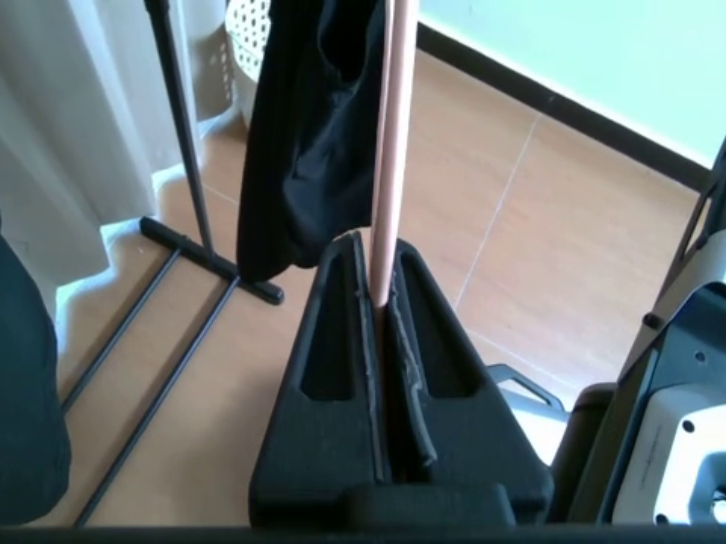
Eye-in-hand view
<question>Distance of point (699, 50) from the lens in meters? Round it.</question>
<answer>1.32</answer>
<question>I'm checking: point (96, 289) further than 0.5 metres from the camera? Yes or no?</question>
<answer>yes</answer>
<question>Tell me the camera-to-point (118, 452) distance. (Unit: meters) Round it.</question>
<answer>1.01</answer>
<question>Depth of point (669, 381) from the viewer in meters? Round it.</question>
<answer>0.34</answer>
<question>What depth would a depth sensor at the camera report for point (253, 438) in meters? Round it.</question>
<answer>1.08</answer>
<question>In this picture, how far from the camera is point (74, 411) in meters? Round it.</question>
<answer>1.02</answer>
